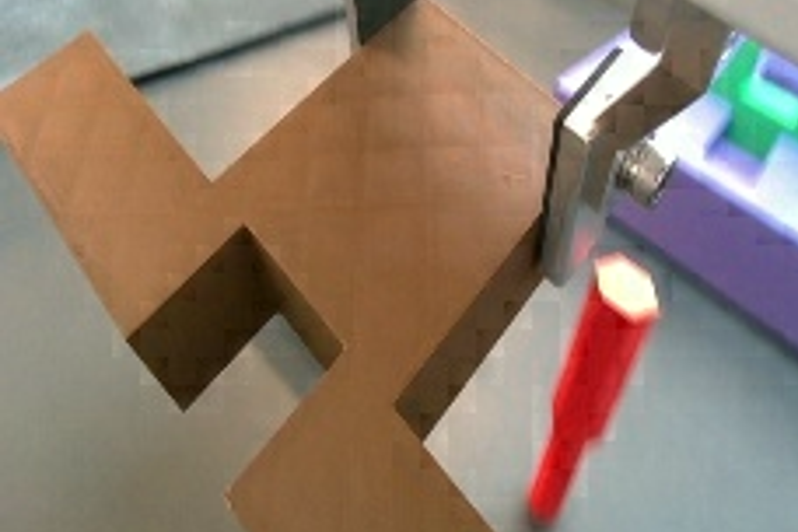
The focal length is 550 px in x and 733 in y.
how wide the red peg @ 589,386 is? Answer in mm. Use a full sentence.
The span of the red peg @ 589,386 from edge to edge is 22 millimetres.
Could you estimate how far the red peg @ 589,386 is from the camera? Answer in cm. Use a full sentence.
In camera coordinates, the red peg @ 589,386 has a depth of 19.5 centimetres.
